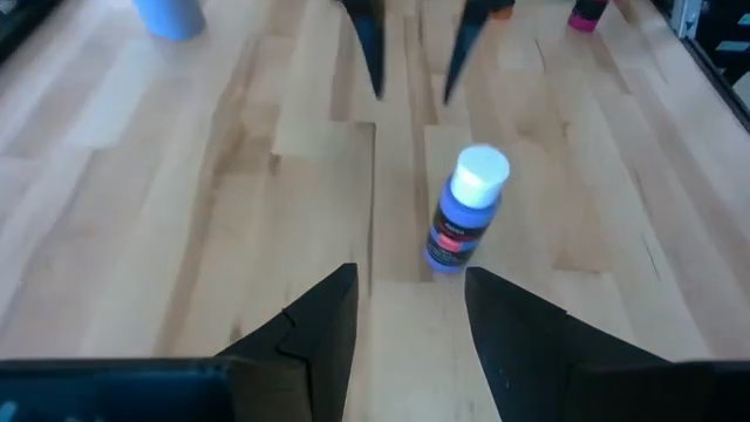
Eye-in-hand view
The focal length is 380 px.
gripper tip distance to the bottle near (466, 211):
10 cm
